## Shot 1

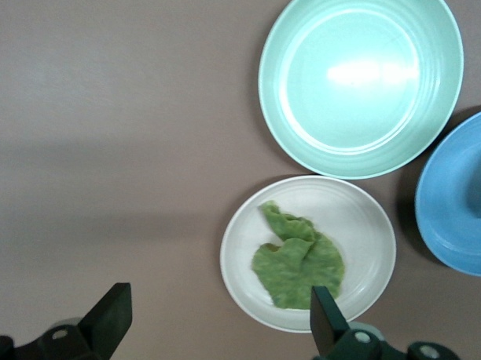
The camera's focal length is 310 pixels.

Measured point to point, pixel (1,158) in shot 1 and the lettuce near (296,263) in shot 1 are 363 millimeters apart.
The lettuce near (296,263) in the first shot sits 350 millimeters from the camera.
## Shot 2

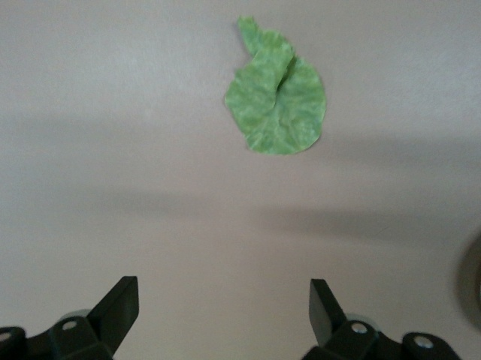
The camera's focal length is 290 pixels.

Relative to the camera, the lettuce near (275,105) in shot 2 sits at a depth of 322 millimeters.
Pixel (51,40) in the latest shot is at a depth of 340 millimeters.
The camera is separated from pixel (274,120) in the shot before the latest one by 313 millimeters.
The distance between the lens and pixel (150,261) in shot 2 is 401 millimeters.
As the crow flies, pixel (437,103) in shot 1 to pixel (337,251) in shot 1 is 190 millimeters.
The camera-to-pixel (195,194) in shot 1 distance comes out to 357 millimeters.
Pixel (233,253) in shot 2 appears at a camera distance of 382 millimeters.
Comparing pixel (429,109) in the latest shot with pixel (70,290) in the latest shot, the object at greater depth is pixel (70,290) in the latest shot.
